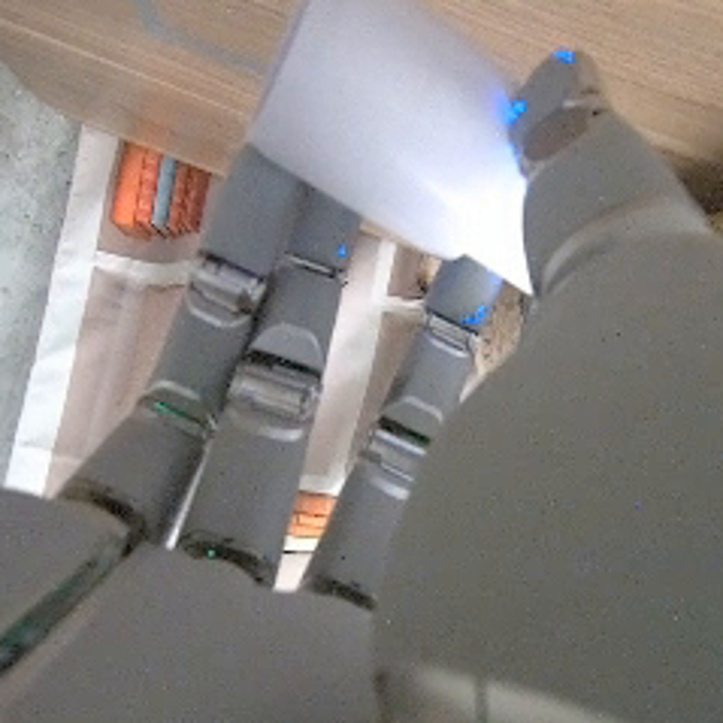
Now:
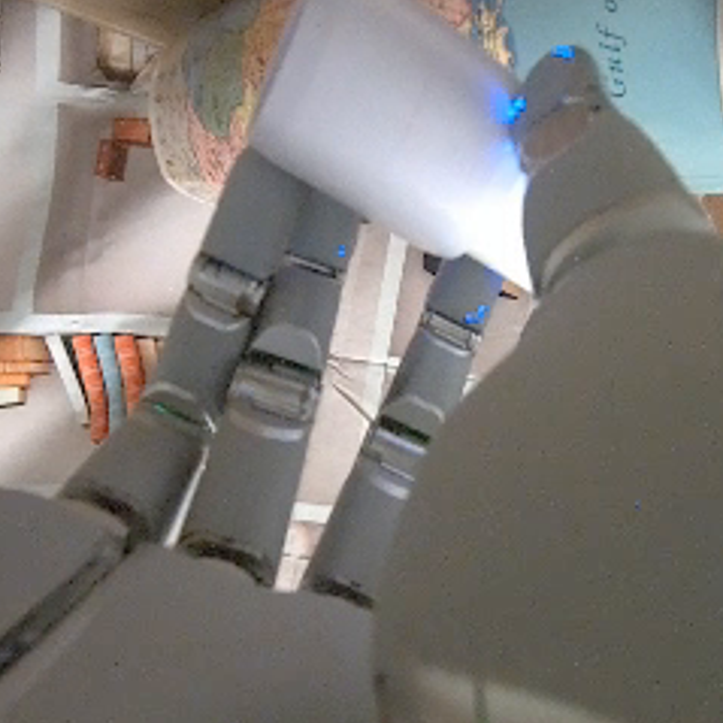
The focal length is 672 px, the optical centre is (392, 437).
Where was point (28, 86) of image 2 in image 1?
[365, 298]
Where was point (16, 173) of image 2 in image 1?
[345, 365]
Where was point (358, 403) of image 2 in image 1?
hidden
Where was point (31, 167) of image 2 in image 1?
[357, 359]
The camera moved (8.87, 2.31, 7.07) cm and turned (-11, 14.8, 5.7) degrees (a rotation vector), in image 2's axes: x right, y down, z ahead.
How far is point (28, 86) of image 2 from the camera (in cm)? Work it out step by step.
In image 1: (365, 298)
Lens distortion: small, but non-square pixels can throw off triangulation
Depth by eye ≈ 60.1 cm
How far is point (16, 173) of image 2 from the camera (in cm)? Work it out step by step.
In image 1: (345, 365)
Lens distortion: small, but non-square pixels can throw off triangulation
Depth by eye ≈ 60.8 cm
